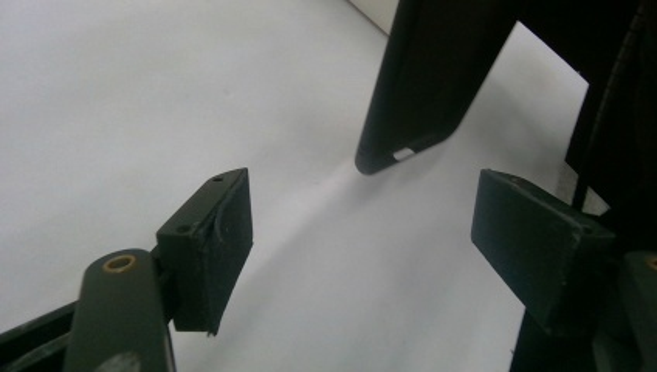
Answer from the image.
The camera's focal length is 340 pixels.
What's the distance to point [302, 337] from the camera position?
Around 170 mm.
Which one's further back, point [341, 301] or point [98, 213]?
Point [341, 301].
What is the depth separation between point [64, 188] and point [443, 262], the farther of the two?
Around 69 mm.
How far is point [341, 301] away from point [55, 72]?
Around 197 mm.
Quick one: depth of point [55, 72]?
Around 178 mm.
Tell me how far it is between point [443, 262] and point [64, 188].
Around 219 mm.
How far is point [302, 337] from point [98, 213]?
Around 115 mm.
From where this photo was taken, how far away is point [386, 132]?
Around 165 mm.
